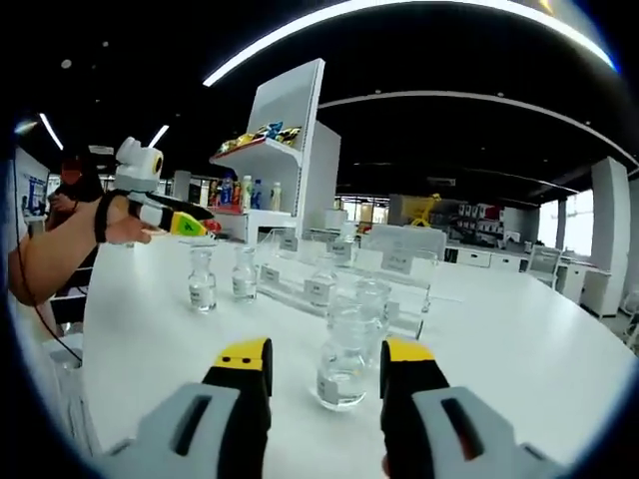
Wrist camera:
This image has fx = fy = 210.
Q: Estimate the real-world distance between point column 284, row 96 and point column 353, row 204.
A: 430.0 centimeters.
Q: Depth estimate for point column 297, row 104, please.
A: 121.3 centimeters.
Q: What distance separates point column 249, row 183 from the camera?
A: 102.0 centimeters.
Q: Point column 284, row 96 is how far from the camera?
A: 128.3 centimeters.
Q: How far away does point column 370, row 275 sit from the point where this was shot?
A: 34.1 centimeters.
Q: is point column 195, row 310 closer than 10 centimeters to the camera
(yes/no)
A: No.
